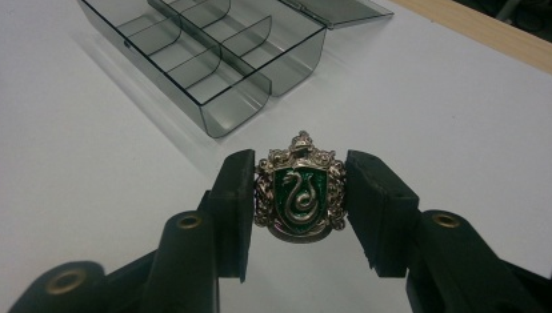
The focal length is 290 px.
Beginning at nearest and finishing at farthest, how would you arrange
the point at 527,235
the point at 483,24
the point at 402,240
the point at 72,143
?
the point at 402,240 < the point at 527,235 < the point at 72,143 < the point at 483,24

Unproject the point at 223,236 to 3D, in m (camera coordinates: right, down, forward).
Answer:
(-0.013, 0.020, 0.074)

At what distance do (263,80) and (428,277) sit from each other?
0.551 ft

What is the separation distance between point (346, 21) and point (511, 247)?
0.24 m

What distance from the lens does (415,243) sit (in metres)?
0.07

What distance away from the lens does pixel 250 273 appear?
167 mm

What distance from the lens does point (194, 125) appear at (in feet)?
0.73

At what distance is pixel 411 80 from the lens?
0.26m

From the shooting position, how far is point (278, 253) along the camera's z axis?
173 millimetres

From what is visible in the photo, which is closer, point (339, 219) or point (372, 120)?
point (339, 219)

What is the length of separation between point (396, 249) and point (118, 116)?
224 millimetres

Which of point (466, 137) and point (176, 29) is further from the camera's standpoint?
point (176, 29)

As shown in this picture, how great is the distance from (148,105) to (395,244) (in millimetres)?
218

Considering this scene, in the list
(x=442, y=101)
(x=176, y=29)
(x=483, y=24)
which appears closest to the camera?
(x=442, y=101)

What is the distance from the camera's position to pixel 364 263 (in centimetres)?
17.1

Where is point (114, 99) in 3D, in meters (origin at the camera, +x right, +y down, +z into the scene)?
(-0.133, -0.047, 0.237)

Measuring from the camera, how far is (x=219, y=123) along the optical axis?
200mm

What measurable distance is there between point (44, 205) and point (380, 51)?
11.66 inches

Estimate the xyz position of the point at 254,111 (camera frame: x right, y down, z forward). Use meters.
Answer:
(-0.017, -0.035, 0.224)

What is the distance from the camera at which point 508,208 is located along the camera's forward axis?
19.2cm

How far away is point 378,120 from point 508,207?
0.10 metres

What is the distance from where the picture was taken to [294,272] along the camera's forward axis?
0.17 metres

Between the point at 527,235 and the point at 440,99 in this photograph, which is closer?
the point at 527,235
